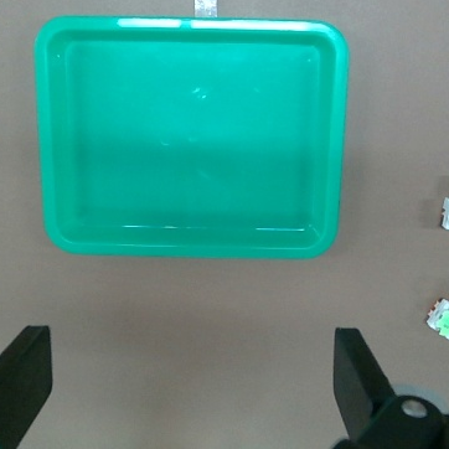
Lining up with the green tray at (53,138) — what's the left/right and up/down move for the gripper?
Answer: left: 178 millimetres; up: 50 millimetres
